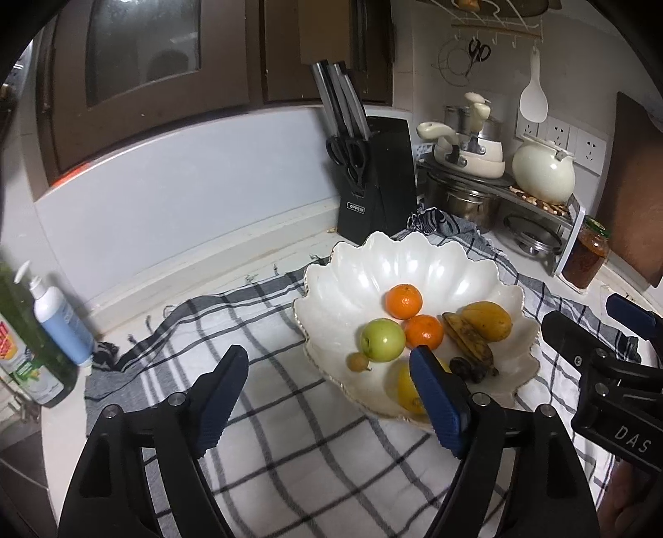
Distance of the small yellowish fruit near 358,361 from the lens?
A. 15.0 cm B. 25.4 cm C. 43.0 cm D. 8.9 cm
B.
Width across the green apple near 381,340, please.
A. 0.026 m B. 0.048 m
B.
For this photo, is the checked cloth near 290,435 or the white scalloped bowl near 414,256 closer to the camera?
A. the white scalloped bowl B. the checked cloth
B.
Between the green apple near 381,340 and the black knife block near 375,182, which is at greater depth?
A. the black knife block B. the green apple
A.
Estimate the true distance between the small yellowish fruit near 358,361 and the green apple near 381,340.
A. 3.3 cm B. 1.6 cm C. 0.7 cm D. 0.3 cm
A.
